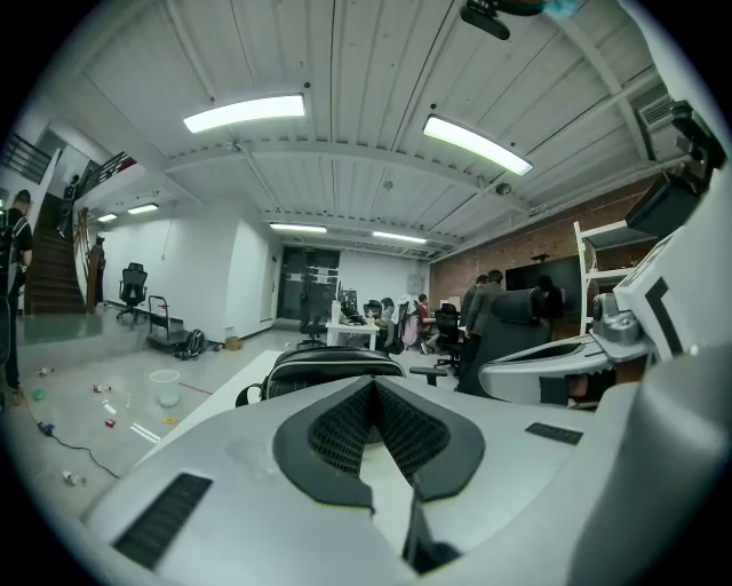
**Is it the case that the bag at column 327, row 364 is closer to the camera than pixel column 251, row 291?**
Yes.

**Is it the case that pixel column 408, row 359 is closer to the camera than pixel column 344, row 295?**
No.

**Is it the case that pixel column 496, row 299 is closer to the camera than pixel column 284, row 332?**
Yes.

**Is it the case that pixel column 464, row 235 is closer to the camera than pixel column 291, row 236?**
Yes.

